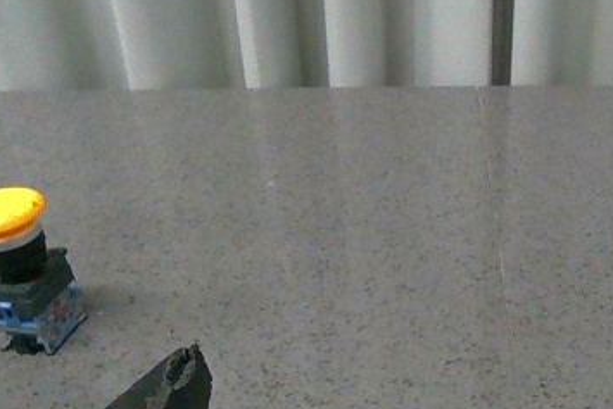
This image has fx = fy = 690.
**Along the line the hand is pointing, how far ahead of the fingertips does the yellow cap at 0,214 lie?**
Roughly 190 millimeters

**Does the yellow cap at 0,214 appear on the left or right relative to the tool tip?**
Left

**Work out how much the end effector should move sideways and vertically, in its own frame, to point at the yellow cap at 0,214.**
194 millimeters to the left, 87 millimeters down

